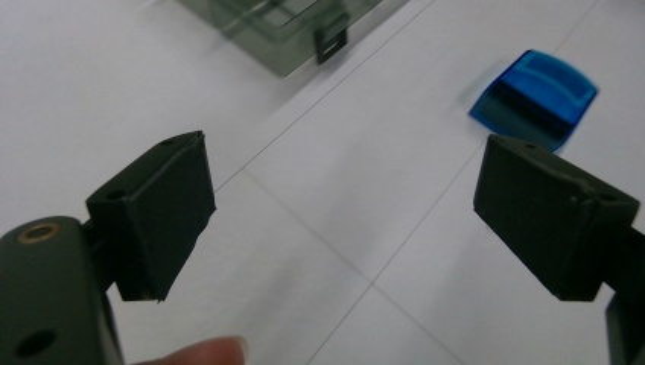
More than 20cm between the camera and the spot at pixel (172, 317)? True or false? False.
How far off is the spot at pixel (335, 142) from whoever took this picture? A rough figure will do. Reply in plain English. Somewhere near 19cm.
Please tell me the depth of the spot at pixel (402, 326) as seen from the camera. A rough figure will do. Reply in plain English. 15cm, roughly.
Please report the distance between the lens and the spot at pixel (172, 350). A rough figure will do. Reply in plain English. About 15cm.
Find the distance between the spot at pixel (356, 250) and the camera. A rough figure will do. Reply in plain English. About 17cm.
